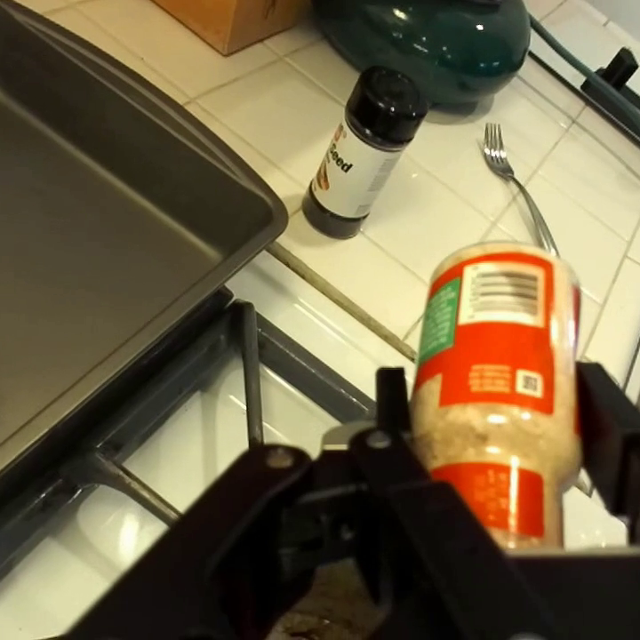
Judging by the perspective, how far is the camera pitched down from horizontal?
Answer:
Approximately 51°
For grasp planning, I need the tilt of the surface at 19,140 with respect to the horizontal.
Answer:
Approximately 3°
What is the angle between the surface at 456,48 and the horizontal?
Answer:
Approximately 60°
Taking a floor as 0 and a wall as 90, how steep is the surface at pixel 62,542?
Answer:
Approximately 1°
